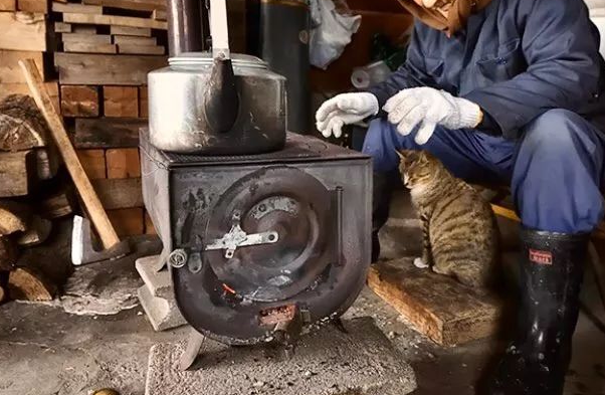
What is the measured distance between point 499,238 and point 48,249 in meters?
2.08

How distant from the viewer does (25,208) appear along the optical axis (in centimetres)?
243

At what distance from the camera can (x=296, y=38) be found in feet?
10.6

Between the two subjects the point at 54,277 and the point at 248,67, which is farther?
the point at 54,277

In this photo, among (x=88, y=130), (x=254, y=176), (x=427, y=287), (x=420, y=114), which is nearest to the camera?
(x=254, y=176)

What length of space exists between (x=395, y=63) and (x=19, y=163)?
8.03ft

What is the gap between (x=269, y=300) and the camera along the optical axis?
4.45 feet

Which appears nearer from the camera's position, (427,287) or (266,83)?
(266,83)

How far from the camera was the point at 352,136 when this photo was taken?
2.57 meters

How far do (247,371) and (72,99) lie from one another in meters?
1.94

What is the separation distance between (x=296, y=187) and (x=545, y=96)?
858mm

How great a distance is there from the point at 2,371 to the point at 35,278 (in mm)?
571

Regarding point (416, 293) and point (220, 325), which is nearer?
point (220, 325)

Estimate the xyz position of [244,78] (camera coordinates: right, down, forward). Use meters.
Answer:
(-0.14, -0.29, 1.26)

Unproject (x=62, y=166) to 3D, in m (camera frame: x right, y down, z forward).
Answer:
(-1.24, -0.17, 2.74)

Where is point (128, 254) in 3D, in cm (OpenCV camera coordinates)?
(-93, 30, 283)

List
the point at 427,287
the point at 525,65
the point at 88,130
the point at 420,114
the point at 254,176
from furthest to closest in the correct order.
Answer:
the point at 88,130, the point at 427,287, the point at 525,65, the point at 420,114, the point at 254,176

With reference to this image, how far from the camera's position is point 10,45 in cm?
266

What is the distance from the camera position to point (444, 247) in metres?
2.23

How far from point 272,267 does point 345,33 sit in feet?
8.76

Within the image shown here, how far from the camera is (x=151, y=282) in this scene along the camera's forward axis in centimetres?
206

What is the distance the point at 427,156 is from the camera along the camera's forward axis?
7.09 feet

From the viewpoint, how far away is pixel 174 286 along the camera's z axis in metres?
1.25
